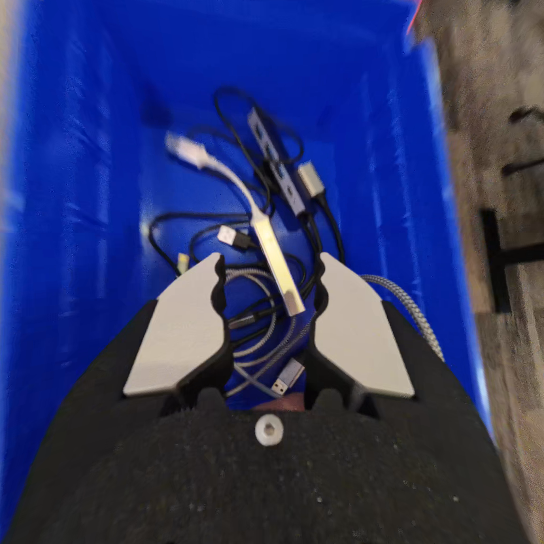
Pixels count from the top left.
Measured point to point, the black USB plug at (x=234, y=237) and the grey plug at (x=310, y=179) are 9.4 cm apart.
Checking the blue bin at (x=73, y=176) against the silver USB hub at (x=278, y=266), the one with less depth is the blue bin.
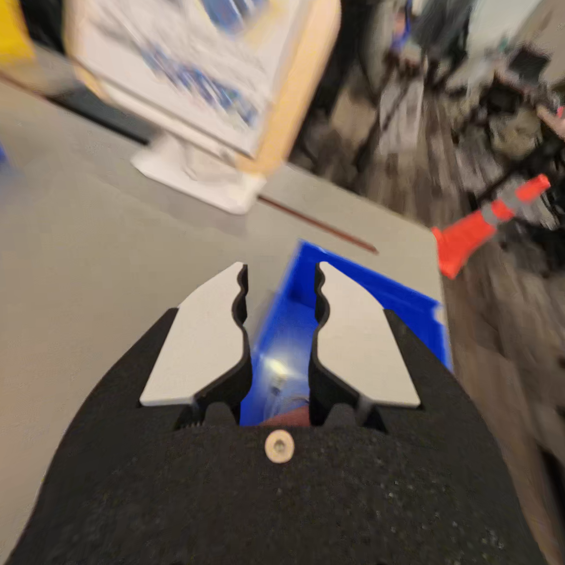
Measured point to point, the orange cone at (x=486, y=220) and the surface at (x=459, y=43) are 445.1 cm apart.
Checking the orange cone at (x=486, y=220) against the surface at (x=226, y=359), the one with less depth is the surface at (x=226, y=359).
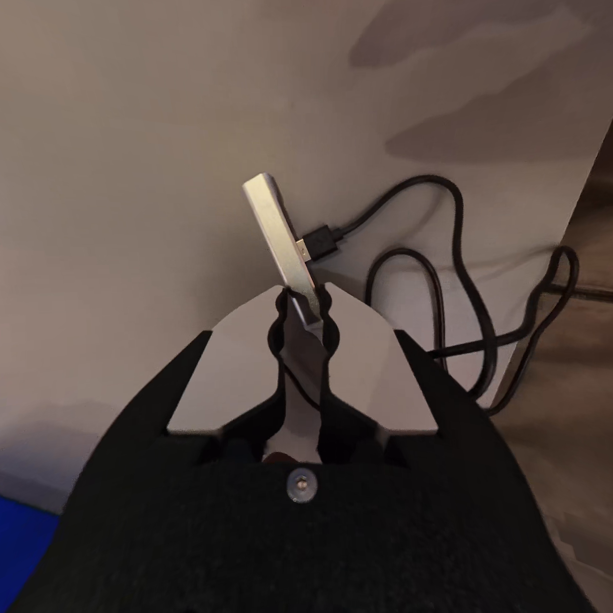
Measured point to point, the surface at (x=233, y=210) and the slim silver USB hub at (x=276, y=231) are 3.1 cm apart.
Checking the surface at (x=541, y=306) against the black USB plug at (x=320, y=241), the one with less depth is the black USB plug at (x=320, y=241).
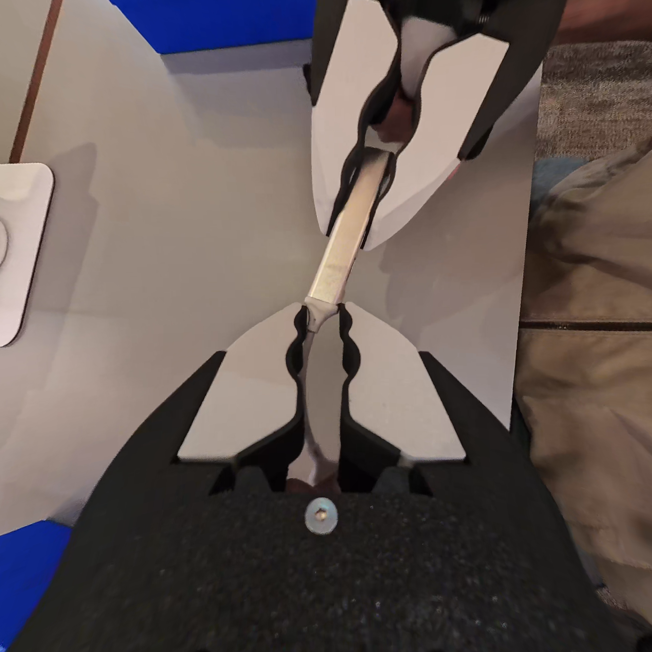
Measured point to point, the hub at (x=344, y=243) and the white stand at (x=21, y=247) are 42.1 cm apart.
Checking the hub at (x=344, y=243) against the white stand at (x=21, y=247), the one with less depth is the hub.
